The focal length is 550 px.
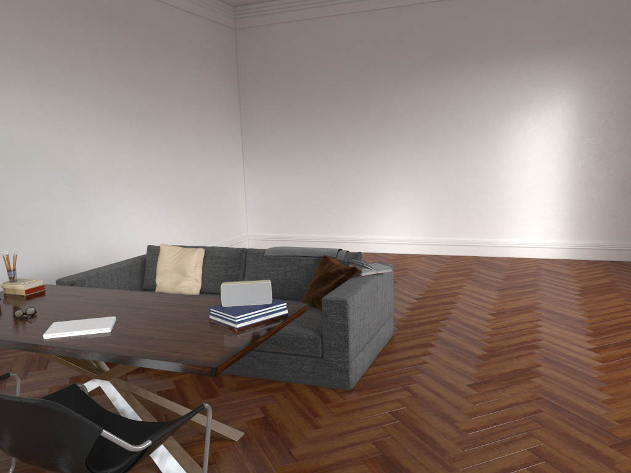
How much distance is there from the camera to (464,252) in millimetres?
8183

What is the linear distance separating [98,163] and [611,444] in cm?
565

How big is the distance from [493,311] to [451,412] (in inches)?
88.9

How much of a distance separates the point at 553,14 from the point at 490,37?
32.1 inches

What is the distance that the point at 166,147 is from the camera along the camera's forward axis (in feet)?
24.3

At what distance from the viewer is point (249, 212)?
372 inches

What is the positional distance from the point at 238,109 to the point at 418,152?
3.11m

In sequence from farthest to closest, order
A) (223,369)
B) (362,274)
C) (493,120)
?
(493,120), (362,274), (223,369)

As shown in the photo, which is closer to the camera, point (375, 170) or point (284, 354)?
point (284, 354)

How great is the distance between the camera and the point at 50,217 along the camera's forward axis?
568 cm

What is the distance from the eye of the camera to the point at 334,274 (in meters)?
4.34

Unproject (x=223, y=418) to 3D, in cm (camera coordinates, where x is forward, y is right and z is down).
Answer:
(343, -57, 107)

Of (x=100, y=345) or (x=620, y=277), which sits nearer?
(x=100, y=345)

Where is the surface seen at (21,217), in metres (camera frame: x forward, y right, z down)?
(5.36, -2.89, -0.30)

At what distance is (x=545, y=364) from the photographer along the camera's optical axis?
13.4 feet

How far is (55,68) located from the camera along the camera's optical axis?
568 cm

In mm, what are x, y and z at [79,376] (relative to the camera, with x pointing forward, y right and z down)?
(4186, -1806, 983)

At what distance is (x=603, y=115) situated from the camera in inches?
284

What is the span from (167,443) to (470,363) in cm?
231

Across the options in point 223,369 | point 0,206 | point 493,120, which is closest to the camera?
point 223,369

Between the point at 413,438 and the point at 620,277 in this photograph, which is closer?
the point at 413,438

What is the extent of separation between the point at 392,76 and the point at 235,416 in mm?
6157

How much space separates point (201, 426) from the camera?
3.18 metres
